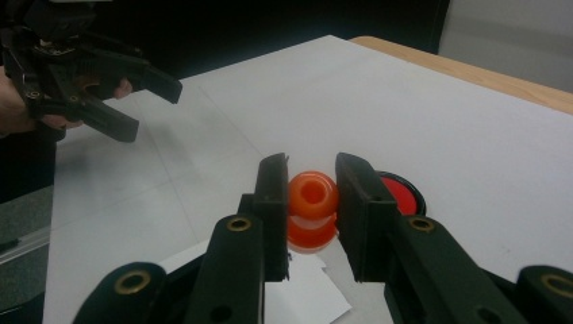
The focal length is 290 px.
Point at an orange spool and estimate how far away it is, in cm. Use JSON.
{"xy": [312, 191], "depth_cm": 9.4}
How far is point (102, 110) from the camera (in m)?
0.228
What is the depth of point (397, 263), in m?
0.069
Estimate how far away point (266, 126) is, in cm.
35.3
